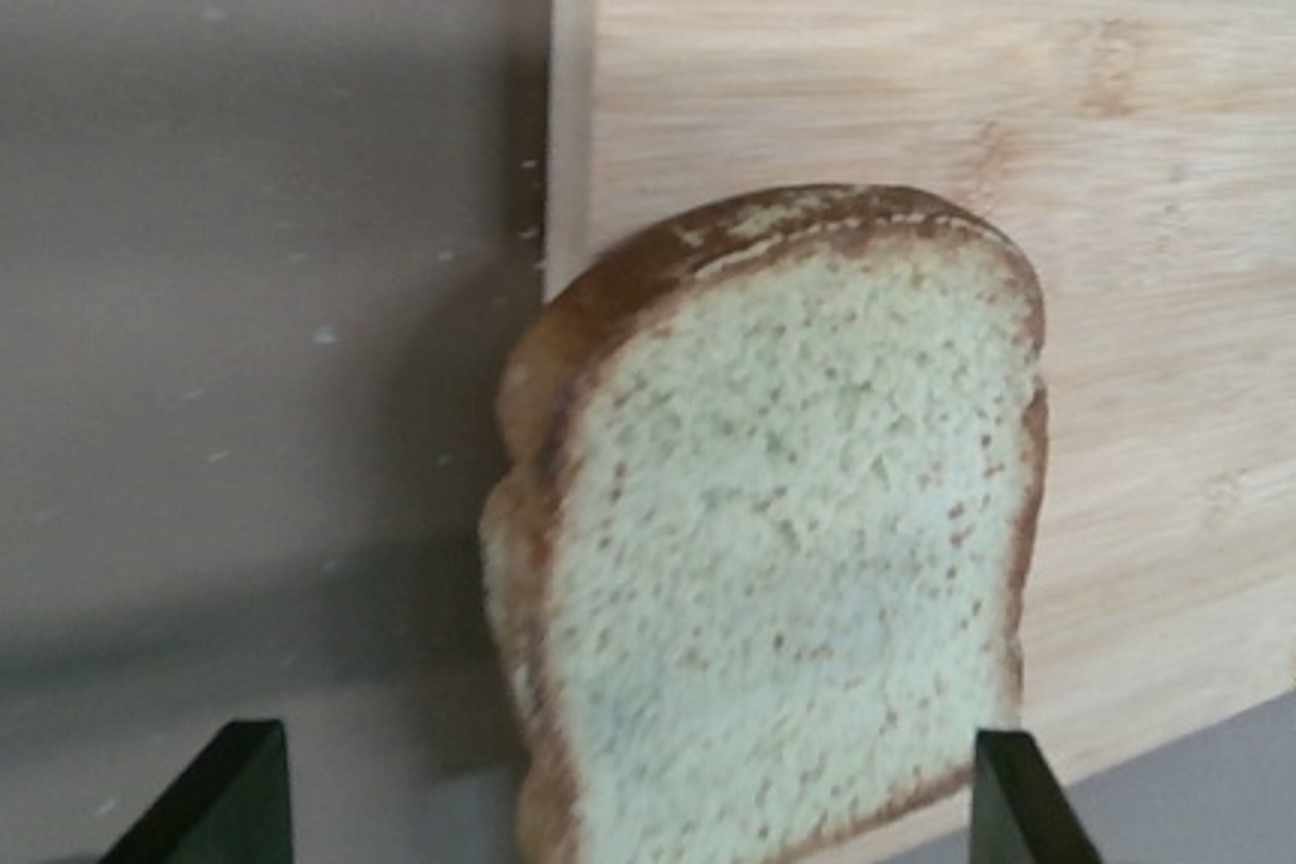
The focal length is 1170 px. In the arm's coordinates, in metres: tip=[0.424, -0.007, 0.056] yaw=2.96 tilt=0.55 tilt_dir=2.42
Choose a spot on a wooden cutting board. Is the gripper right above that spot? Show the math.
Wooden cutting board: pixel (1104, 55)
Where the gripper would land: (563, 644)
Error right in the image ≈ 0.122 m
Error up in the image ≈ 0.080 m
Image right, in the arm's axes = (cos(yaw), sin(yaw)) = (cos(2.96), sin(2.96)) = (-0.984, 0.181)
Image up, in the arm's axes = (-sin(yaw), cos(yaw)) = (-0.181, -0.984)
Move = error right × image right + error up × image up = 0.122 × (-0.984, 0.181) + 0.080 × (-0.181, -0.984) = (-0.135, -0.057) m
Target = tip + move = (0.424, -0.007) + (-0.135, -0.057) = (0.289, -0.064) m
Distance to move = √((-0.135)² + (-0.057)²) = 0.147 m
Lined up (within 0.02 m)? 0.147 ≥ 0.02, so no
